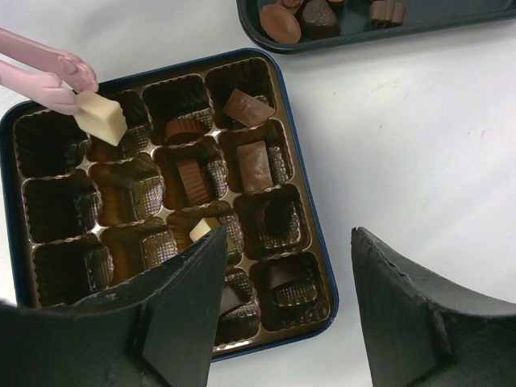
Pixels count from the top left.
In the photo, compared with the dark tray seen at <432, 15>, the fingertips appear lower.
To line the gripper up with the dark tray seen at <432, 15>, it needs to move 117 mm to the right.
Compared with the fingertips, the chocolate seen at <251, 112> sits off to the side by 27 mm to the left.
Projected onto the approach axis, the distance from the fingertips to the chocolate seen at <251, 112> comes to 119 mm.
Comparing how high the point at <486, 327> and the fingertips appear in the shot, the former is lower.
